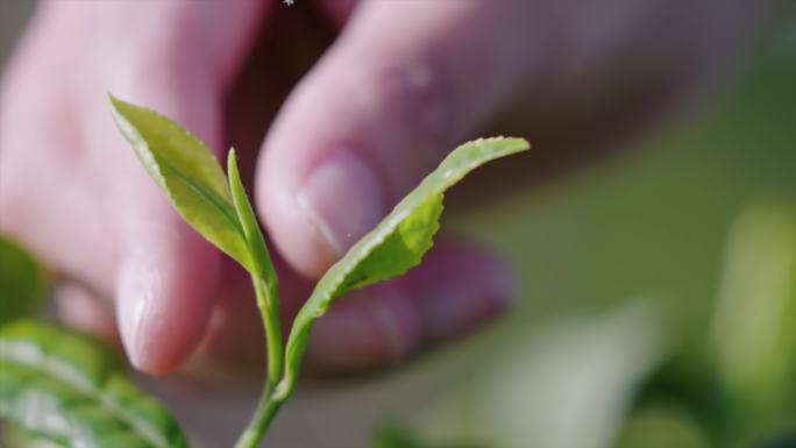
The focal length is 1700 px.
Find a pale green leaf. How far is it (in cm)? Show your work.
Location: (392, 240)
Edge pixels: (281, 391), (497, 137)
Apparent size = √((497 - 281)² + (391 - 137)²) = 333 px
Actual size ≈ 3.7 cm
Distance = focal length × actual size / apparent size = 1700 × 3.7 / 333 = 18.9 cm
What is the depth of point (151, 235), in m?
0.250
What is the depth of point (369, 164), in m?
0.272
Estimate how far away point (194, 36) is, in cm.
27.3
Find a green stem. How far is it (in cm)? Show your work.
Location: (270, 328)
Edge pixels: (262, 279), (277, 382)
Apparent size = √((277 - 262)² + (382 - 279)²) = 104 px
Actual size ≈ 1.2 cm
Distance = focal length × actual size / apparent size = 1700 × 1.2 / 104 = 19.6 cm
